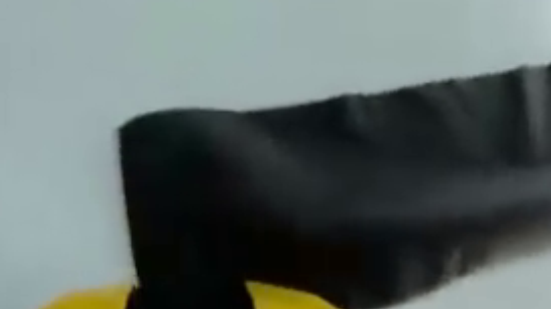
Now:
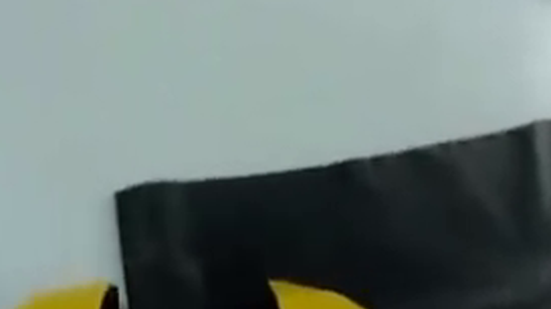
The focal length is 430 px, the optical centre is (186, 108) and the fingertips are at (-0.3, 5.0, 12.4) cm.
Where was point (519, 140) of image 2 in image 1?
[509, 81]
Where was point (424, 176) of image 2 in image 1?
[413, 112]
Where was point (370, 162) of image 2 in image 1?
[361, 99]
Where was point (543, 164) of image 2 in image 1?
[533, 102]
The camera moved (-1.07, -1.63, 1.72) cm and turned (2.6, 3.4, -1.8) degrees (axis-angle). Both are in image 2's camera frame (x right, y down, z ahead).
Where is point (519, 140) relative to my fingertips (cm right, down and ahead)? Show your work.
In image 1: (509, 81)
Lens distortion: too large to triangulate
Estimated depth ≈ 17.1 cm
Right of the camera ≈ 17.1 cm
Down from the camera ≈ 1.7 cm
Offset = (right, down, depth) - fingertips = (17.1, 1.7, 17.1) - (-0.3, 5.0, 12.4) = (17.4, -3.3, 4.7) cm
Between the fingers? no
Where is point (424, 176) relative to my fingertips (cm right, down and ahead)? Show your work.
In image 1: (413, 112)
Lens distortion: too large to triangulate
Estimated depth ≈ 16.6 cm
Right of the camera ≈ 10.5 cm
Down from the camera ≈ 3.0 cm
Offset = (right, down, depth) - fingertips = (10.5, 3.0, 16.6) - (-0.3, 5.0, 12.4) = (10.8, -2.0, 4.2) cm
Between the fingers? no
